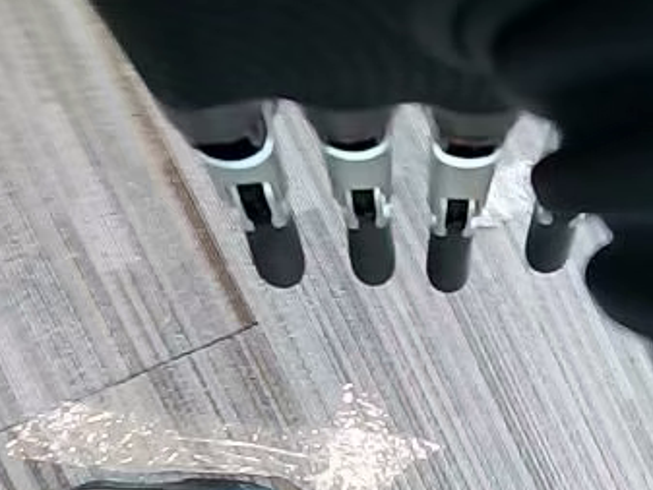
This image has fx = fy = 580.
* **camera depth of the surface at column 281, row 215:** 16 cm
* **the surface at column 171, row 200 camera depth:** 54 cm
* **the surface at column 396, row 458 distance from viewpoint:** 52 cm
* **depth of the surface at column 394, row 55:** 8 cm
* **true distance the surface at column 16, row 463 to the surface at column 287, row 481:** 21 cm
